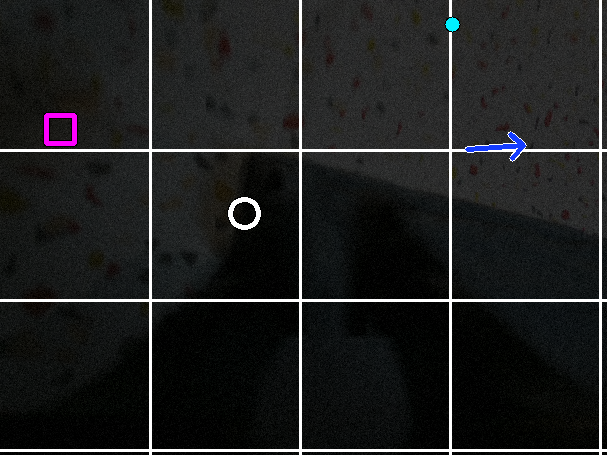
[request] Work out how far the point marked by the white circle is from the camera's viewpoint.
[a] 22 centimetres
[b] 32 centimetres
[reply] a
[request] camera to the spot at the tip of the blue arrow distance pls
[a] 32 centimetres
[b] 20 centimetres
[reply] a
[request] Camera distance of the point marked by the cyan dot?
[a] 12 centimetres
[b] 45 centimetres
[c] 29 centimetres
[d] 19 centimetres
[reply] c
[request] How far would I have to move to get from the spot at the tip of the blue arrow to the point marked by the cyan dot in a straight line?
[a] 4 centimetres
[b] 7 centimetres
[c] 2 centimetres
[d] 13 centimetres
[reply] d
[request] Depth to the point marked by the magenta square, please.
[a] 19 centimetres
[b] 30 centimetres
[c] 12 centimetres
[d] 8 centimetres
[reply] a
